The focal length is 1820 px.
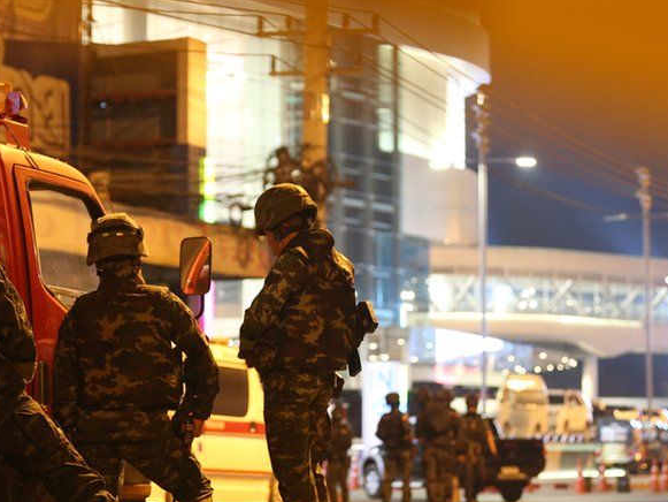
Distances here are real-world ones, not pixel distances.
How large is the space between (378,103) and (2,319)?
6557 centimetres

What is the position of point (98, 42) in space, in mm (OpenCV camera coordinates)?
(-5993, -5305, 46283)

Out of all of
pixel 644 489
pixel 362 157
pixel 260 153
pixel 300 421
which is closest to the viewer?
pixel 300 421

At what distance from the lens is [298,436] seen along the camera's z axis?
9315 millimetres

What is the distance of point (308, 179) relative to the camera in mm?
30276

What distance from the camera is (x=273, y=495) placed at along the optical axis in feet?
74.1

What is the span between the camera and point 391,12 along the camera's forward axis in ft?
212

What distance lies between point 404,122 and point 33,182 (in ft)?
216

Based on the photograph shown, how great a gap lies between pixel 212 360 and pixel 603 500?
80.8ft

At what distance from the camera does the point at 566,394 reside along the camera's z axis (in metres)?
51.3

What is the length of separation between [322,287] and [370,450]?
85.1ft

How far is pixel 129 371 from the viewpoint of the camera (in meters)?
8.72

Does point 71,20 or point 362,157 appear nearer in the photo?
point 71,20

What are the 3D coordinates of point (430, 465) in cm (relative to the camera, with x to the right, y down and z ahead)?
(146, 325, 2746)

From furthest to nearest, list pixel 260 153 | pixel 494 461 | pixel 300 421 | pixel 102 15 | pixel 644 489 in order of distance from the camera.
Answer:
pixel 260 153, pixel 102 15, pixel 644 489, pixel 494 461, pixel 300 421

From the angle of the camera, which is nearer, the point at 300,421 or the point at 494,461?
the point at 300,421

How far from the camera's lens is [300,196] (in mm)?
9507

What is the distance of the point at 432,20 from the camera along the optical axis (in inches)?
2978

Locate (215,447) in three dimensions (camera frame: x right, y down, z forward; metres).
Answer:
(-1.38, 2.28, 21.07)

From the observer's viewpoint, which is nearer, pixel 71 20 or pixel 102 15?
pixel 71 20

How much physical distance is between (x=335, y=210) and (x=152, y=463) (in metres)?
59.7

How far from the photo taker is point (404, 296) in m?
76.1

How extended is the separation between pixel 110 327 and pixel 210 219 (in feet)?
139
